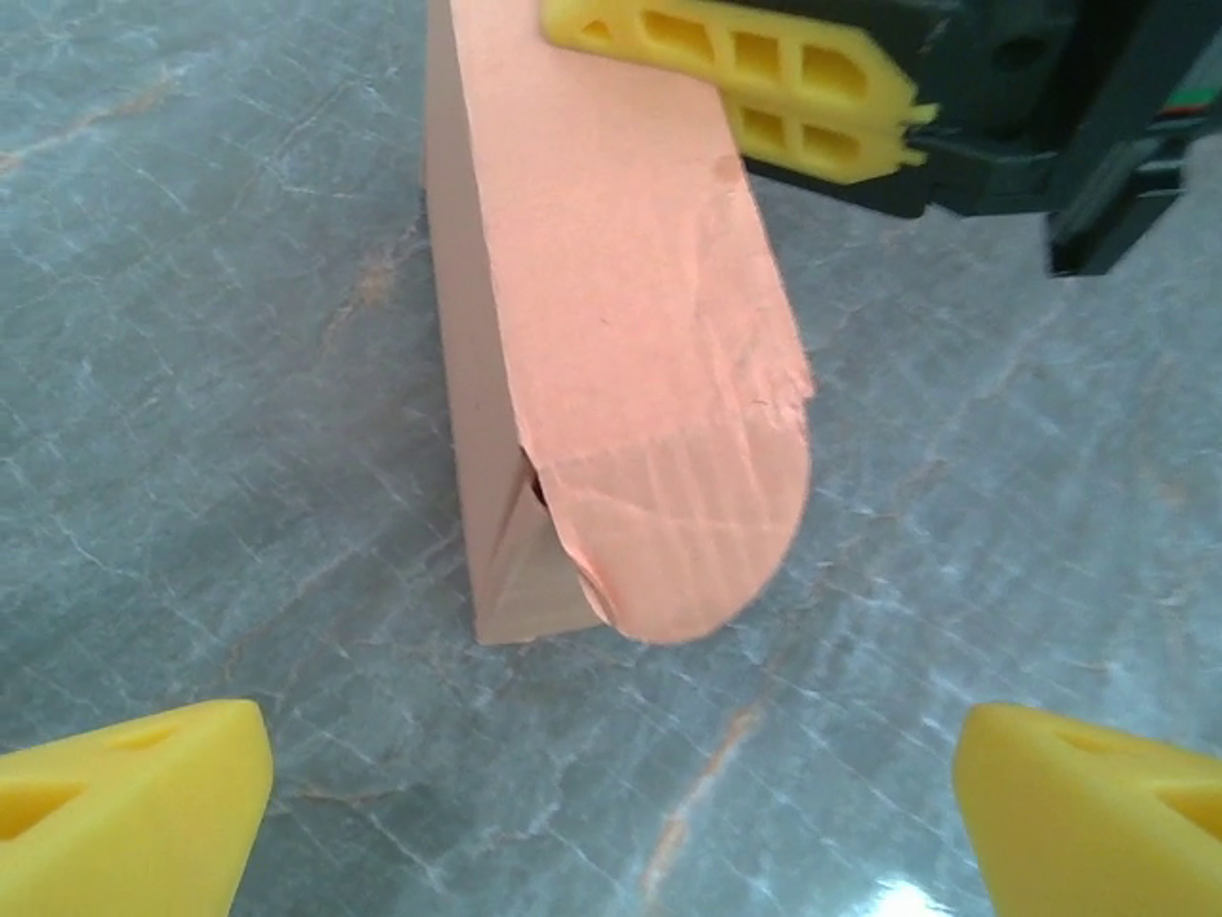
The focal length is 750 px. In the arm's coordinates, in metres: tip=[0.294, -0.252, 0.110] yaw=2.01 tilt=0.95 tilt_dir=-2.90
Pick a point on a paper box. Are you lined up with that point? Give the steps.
Paper box: pixel (611, 344)
Spot straight below the gripper: (507, 789)
Gap right in the picture ≈ -0.003 m
Gap up in the picture ≈ 0.051 m
Picture right, in the arm's axes = (cos(yaw), sin(yaw)) = (cos(2.01), sin(2.01)) = (-0.425, 0.905)
Picture up, in the arm's axes = (-sin(yaw), cos(yaw)) = (-0.905, -0.425)
Move = gap right · picture right + gap up · picture up = -0.003 · (-0.425, 0.905) + 0.051 · (-0.905, -0.425) = (-0.045, -0.024) m
New position = tip + move = (0.294, -0.252) + (-0.045, -0.024) = (0.249, -0.276) m
Length of the move = √((-0.045)² + (-0.024)²) = 0.051 m
Lined up (within 0.02 m)? 0.051 ≥ 0.02, so no
